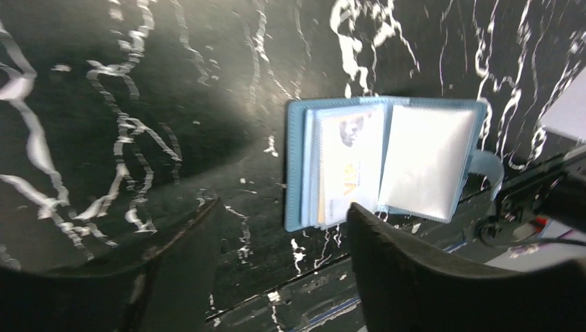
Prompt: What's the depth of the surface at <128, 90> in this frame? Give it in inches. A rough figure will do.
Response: The camera is 6 inches from the surface at <128, 90>.

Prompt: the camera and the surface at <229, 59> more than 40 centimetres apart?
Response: no

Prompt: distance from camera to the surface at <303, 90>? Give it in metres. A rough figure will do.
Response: About 0.20 metres from the camera.

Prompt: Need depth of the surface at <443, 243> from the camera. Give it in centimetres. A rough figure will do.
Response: Approximately 36 centimetres.

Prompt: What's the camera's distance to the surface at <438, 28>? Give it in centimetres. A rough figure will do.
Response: Approximately 23 centimetres.

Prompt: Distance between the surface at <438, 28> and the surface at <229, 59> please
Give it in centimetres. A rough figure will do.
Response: Around 17 centimetres, point to point.

